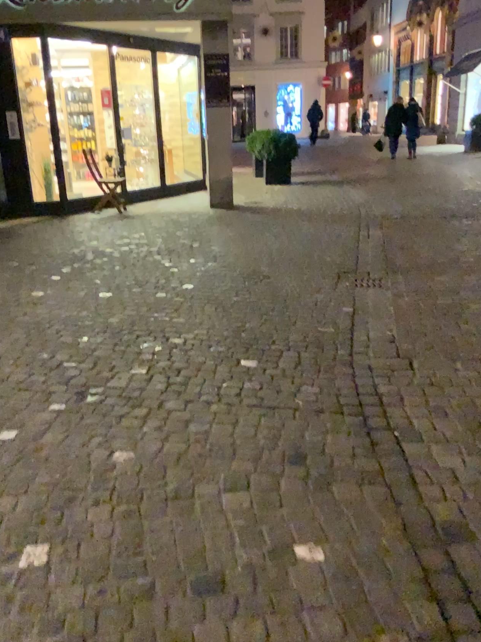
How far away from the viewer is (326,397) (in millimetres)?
3021

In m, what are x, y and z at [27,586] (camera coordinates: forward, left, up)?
(1.76, 0.62, -0.78)

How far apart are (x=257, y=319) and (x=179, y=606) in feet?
8.52

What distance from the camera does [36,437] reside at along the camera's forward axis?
259 centimetres

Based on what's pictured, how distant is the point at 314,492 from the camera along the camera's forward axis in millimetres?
2245

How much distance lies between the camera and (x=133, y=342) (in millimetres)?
3732

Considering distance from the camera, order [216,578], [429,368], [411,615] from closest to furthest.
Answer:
1. [411,615]
2. [216,578]
3. [429,368]

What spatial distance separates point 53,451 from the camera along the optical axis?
8.13 feet

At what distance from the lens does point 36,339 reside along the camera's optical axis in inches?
148

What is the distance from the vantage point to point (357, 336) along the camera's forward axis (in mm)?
3815

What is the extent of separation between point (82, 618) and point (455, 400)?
200cm

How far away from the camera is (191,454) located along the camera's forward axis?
248 centimetres

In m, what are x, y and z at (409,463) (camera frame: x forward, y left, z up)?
(2.43, -0.68, -0.57)

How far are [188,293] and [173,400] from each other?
1.87 meters

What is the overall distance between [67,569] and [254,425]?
111 cm

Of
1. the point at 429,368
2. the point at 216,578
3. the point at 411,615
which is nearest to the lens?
the point at 411,615

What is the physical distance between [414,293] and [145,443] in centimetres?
273

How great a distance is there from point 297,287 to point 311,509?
2.89 m

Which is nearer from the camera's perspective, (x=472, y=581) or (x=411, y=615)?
(x=411, y=615)

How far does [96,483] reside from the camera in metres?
2.27

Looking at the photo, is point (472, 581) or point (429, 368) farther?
point (429, 368)

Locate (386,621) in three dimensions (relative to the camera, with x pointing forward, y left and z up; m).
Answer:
(1.66, -0.40, -0.82)
